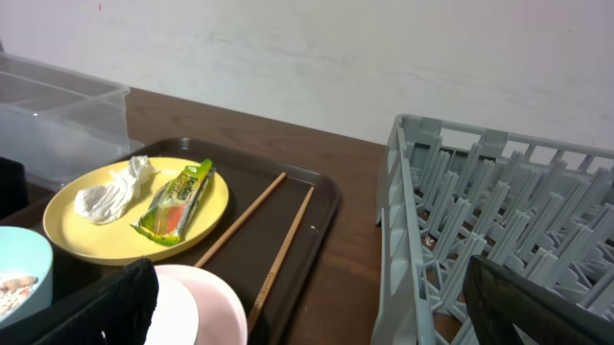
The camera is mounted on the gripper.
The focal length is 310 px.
how much left or right till im lined up with the yellow plate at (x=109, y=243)
[metres] Leave out the unit. Count right as positive.
-0.195
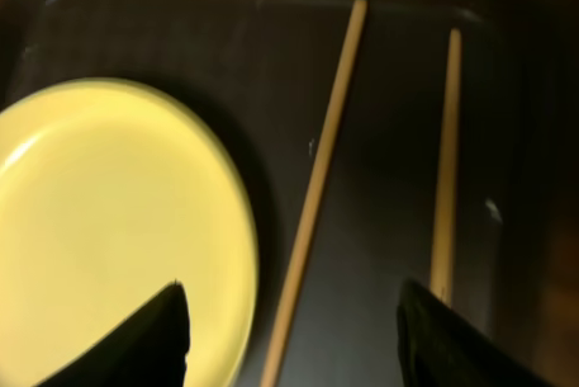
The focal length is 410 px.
how much left or right till im lined up with the yellow plate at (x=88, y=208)
[metres] Leave out the unit. Use signs: + is right.
-0.102
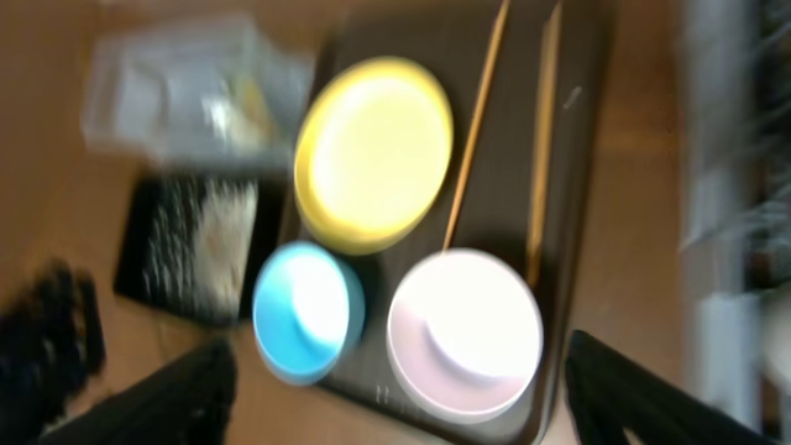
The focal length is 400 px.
how much left or right till im lined up with the yellow plate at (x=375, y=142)
[metres] Leave out the unit. Use signs: + is right.
-0.020
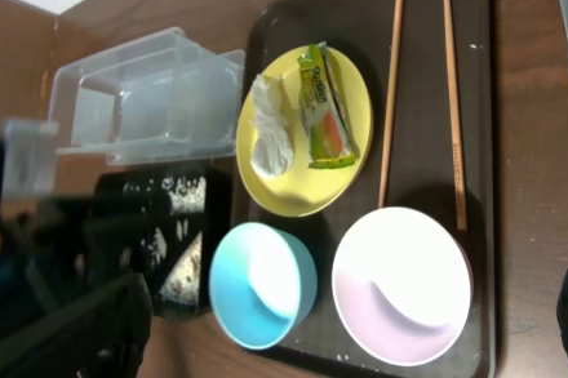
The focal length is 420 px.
how much left or right till im lined up with the yellow plate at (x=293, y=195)
[metres] Leave out the unit. Use signs: + is right.
-0.059
